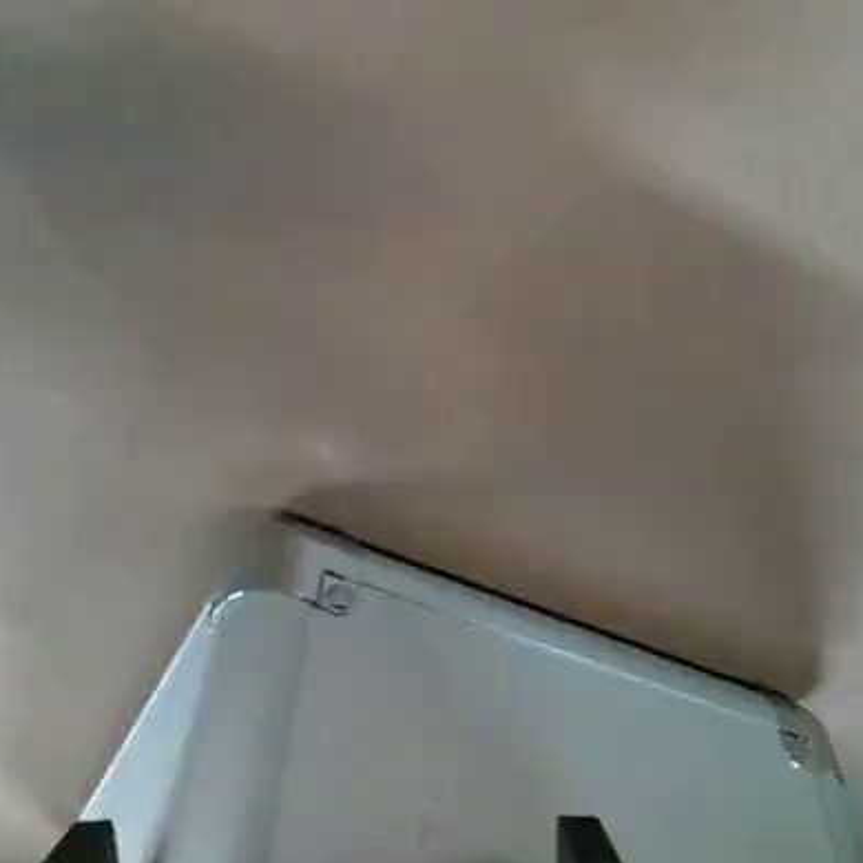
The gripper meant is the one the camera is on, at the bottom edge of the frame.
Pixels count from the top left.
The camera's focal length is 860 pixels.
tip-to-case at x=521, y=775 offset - 3.3cm right, 0.8cm up, 0.7cm forward.
